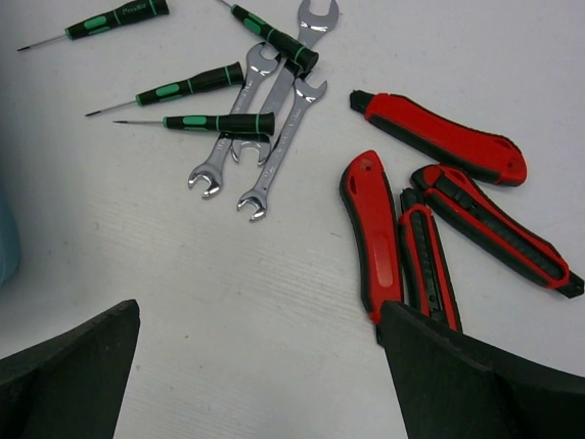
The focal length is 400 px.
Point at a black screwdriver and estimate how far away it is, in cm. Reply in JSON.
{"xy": [231, 123], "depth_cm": 34.0}
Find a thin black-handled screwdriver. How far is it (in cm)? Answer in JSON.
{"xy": [229, 76], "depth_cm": 35.4}
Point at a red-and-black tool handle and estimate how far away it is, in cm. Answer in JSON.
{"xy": [486, 156], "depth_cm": 32.9}
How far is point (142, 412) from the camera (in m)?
0.312
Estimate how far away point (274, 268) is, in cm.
33.3
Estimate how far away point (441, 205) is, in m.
0.327
